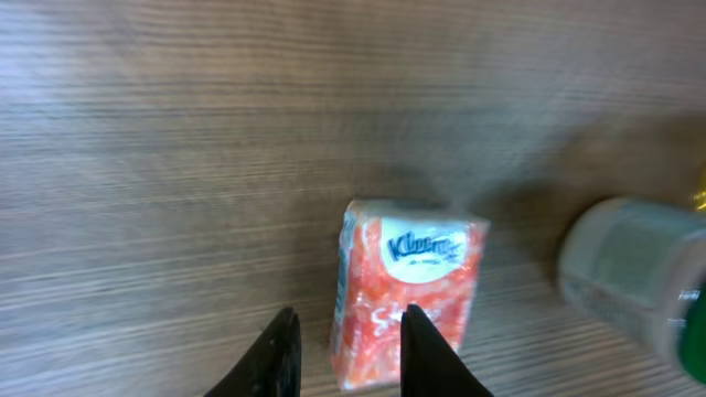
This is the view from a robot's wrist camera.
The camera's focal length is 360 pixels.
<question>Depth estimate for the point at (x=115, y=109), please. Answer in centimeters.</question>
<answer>approximately 11.7cm</answer>
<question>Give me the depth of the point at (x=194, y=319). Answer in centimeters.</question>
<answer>approximately 14.3cm</answer>
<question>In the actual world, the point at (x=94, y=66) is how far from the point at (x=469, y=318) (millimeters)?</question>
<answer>approximately 192mm</answer>
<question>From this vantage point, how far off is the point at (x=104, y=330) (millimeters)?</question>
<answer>approximately 134mm</answer>
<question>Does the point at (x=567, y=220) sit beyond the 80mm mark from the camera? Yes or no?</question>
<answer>yes</answer>
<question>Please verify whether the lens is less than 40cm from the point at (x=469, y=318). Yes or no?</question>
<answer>yes</answer>
